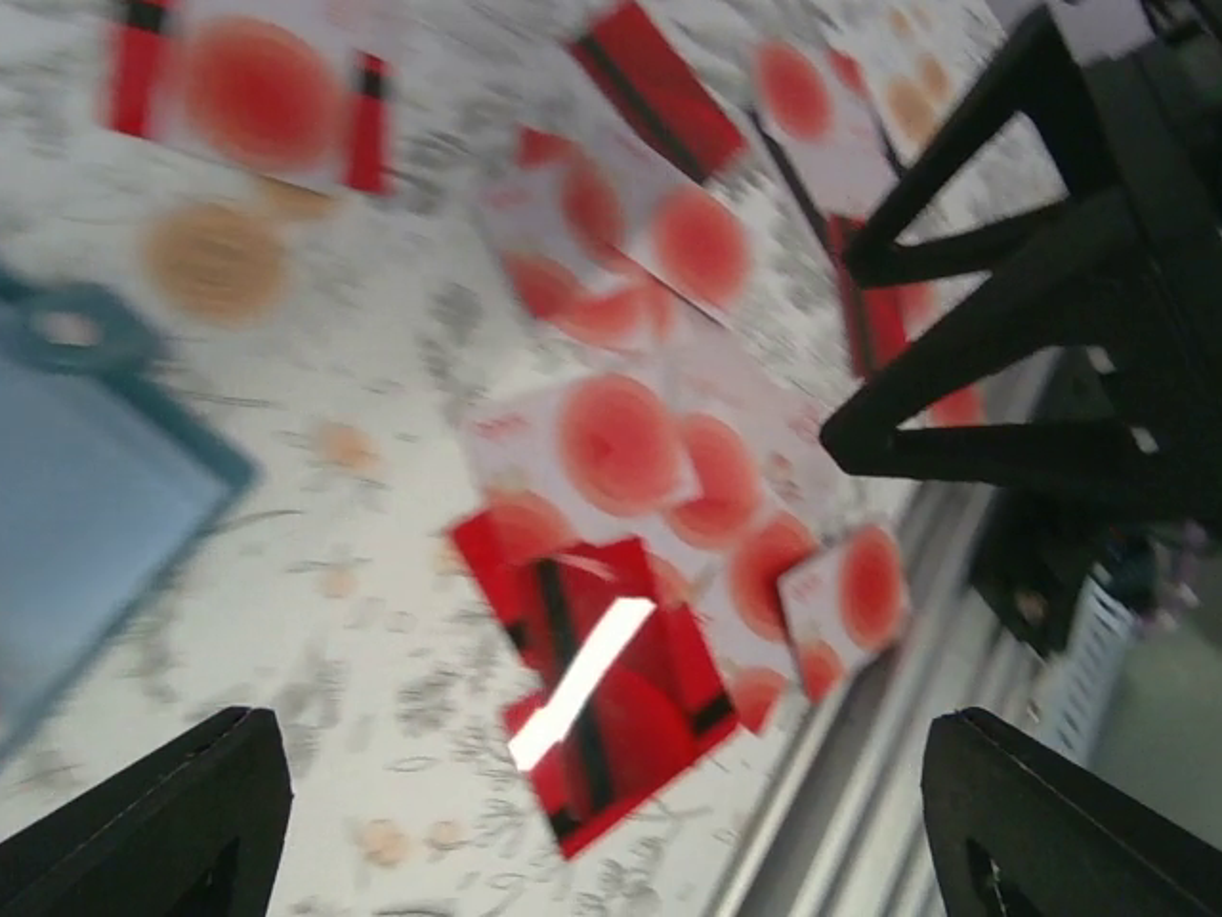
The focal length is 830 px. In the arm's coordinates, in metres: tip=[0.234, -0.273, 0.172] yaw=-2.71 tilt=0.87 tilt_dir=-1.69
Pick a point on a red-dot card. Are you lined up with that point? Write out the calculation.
Red-dot card: at (249, 77)
Where the gripper would land if it went straight down: (303, 717)
Gap right in the picture ≈ -0.034 m
Gap up in the picture ≈ 0.195 m
Picture right, in the arm's axes = (cos(yaw), sin(yaw)) = (cos(-2.71), sin(-2.71)) = (-0.908, -0.418)
Picture up, in the arm's axes = (-sin(yaw), cos(yaw)) = (0.418, -0.908)
Move = gap right * picture right + gap up * picture up = -0.034 * (-0.908, -0.418) + 0.195 * (0.418, -0.908) = (0.112, -0.163) m
New position = tip + move = (0.234, -0.273) + (0.112, -0.163) = (0.346, -0.436) m
Distance to move = sqrt(0.112^2 + (-0.163)^2) = 0.198 m
Lined up (within 0.02 m)? 0.198 >= 0.02, so no
